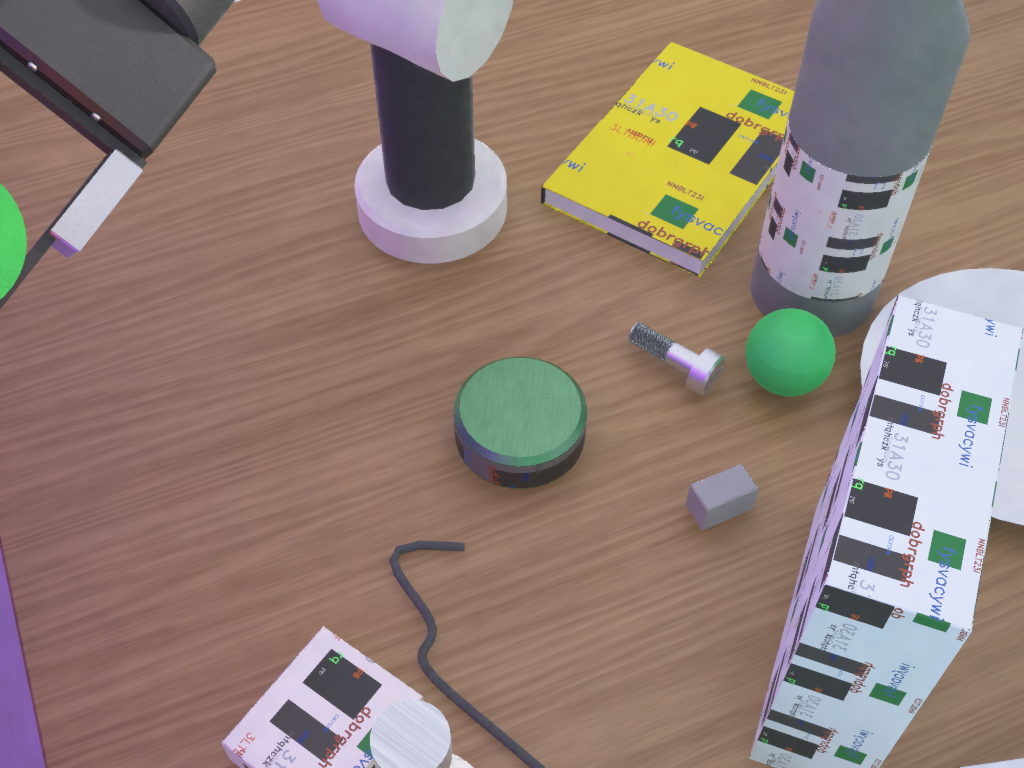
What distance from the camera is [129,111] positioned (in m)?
0.58

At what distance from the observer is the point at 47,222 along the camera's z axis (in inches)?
36.95

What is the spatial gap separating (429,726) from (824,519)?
0.938ft

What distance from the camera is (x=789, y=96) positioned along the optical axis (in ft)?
3.26

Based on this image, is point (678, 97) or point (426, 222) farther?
point (678, 97)

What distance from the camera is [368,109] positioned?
101.2 centimetres

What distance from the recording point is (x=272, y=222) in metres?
0.94

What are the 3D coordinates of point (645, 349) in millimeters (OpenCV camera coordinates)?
(90, -23, 851)

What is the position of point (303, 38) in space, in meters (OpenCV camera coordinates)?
(-0.176, -0.292, 1.065)

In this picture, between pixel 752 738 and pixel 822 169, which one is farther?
pixel 822 169

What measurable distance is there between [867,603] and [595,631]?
0.24 m

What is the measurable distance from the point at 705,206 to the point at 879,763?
0.43m

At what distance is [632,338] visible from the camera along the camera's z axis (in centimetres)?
85.2

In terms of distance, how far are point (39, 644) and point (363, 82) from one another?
0.52 metres

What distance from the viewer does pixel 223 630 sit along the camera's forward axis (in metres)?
0.74

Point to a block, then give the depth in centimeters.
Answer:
[721,496], 76.7 centimeters

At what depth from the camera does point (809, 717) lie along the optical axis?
0.63m
